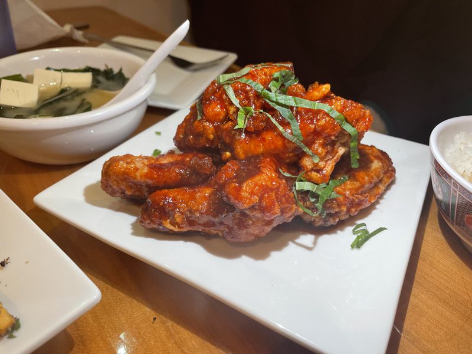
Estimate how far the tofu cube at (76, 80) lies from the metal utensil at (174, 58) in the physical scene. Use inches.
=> About 5.1 inches
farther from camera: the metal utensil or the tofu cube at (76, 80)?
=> The metal utensil
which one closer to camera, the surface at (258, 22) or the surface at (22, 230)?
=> The surface at (22, 230)
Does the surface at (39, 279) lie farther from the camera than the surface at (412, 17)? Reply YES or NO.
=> NO
